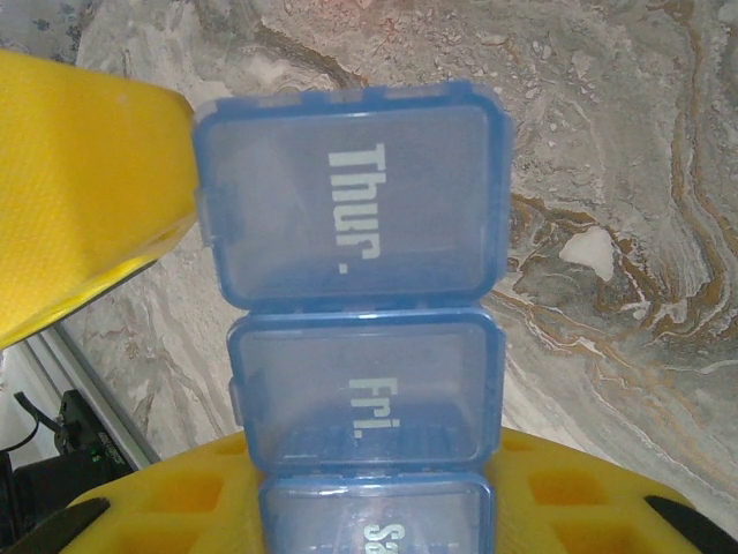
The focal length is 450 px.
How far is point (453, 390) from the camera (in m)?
0.066
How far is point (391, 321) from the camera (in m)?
0.063
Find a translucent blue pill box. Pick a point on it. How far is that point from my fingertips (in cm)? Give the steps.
Where the fingertips would meet: pixel (375, 448), depth ≈ 9.3 cm
Translucent blue pill box: pixel (344, 196), depth ≈ 5.8 cm
Ahead = object depth - fingertip depth = 5.8 - 9.3 = -3.5 cm
Right of the fingertips ≈ -0.4 cm
Down from the fingertips ≈ -4.6 cm
Total distance = √(ahead² + right² + down²) = √((-3.5)² + (-0.4)² + (-4.6)²) = 5.8 cm
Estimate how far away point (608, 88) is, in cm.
17.4
